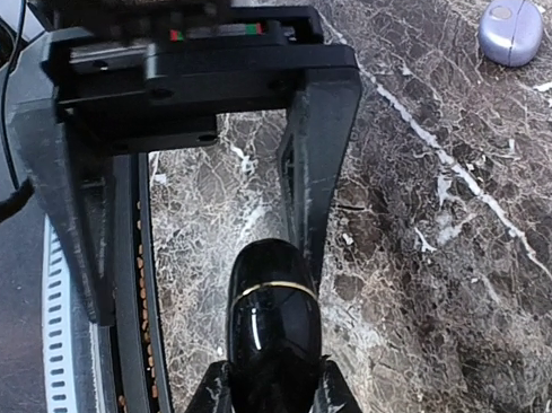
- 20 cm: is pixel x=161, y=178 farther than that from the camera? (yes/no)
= Yes
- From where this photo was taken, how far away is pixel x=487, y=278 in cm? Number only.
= 19.1
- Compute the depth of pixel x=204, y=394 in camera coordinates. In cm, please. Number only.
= 7.7
